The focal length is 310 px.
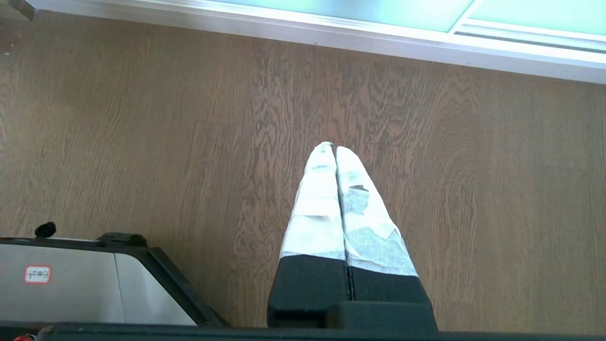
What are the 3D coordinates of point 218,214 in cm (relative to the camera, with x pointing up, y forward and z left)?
(-9.5, 66.6, 19.3)

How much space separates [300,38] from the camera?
0.720 m

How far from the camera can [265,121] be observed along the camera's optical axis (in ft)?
2.307

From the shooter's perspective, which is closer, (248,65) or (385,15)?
(385,15)

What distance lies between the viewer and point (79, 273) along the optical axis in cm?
39.6

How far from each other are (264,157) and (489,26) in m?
0.546

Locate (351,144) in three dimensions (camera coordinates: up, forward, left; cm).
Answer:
(6.3, 70.3, -10.7)

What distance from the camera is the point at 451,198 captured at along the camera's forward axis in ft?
2.284

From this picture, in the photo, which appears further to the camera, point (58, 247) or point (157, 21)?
point (157, 21)

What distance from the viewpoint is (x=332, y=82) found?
0.724m

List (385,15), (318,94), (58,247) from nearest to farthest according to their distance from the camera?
1. (58,247)
2. (385,15)
3. (318,94)

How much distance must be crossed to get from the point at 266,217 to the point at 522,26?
0.660 meters

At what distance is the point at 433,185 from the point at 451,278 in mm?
209

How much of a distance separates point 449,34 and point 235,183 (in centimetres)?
57.3

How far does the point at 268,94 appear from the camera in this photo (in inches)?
28.10

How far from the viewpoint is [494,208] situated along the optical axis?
69.8cm

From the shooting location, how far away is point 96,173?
2.186 feet

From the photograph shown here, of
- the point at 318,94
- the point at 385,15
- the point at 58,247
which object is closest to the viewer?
the point at 58,247

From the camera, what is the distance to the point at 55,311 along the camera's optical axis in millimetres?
391

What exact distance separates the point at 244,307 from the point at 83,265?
0.336 metres

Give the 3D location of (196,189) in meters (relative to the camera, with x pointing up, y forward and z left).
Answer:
(-0.040, 0.673, 0.242)

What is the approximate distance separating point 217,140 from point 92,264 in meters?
0.361
